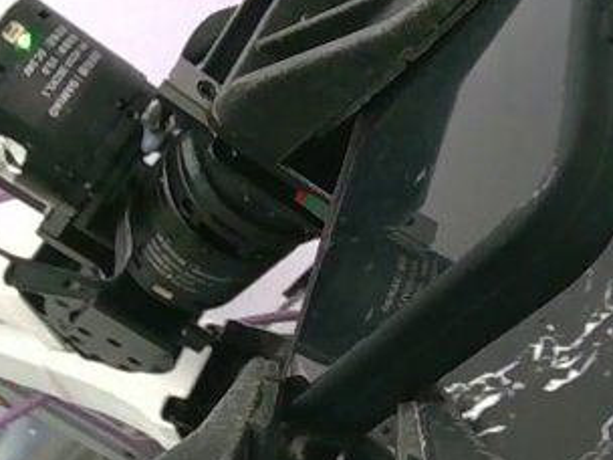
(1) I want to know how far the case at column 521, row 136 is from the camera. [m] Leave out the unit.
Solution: 0.116
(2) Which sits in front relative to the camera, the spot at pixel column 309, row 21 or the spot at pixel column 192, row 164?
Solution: spot at pixel column 309, row 21
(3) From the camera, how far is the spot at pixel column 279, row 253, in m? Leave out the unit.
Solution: 0.287
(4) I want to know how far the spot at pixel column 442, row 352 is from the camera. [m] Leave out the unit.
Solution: 0.116
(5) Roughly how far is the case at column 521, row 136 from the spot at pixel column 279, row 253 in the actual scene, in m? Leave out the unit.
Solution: 0.176
